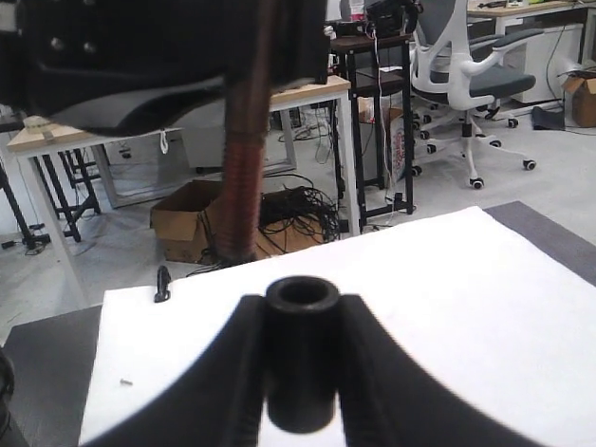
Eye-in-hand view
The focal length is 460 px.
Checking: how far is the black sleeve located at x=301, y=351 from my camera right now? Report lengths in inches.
Approximately 4.2 in.
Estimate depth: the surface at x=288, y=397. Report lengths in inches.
It's roughly 4.3 in from the lens.
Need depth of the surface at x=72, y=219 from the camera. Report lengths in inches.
Approximately 94.9 in.
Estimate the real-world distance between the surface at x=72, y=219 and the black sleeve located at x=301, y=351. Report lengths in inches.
About 101.5 in apart.
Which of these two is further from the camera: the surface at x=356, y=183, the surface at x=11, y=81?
The surface at x=356, y=183 is deeper.
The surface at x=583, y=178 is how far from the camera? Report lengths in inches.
Depth: 85.7 in.
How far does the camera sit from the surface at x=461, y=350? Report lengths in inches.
That's 19.8 in.
